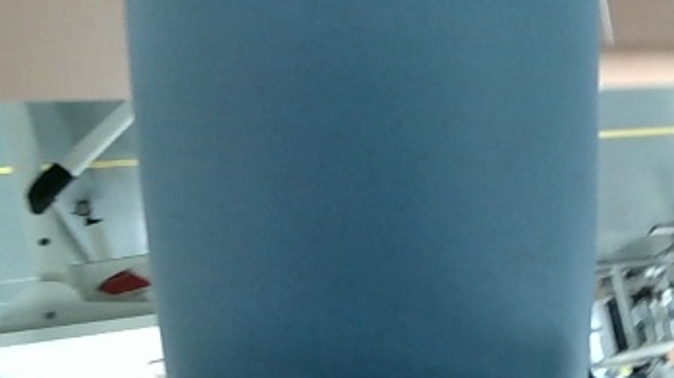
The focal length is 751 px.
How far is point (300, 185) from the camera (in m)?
0.088
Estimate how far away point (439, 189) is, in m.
0.090
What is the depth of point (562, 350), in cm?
10.4
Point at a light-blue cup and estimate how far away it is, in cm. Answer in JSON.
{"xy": [369, 207], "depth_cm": 8.8}
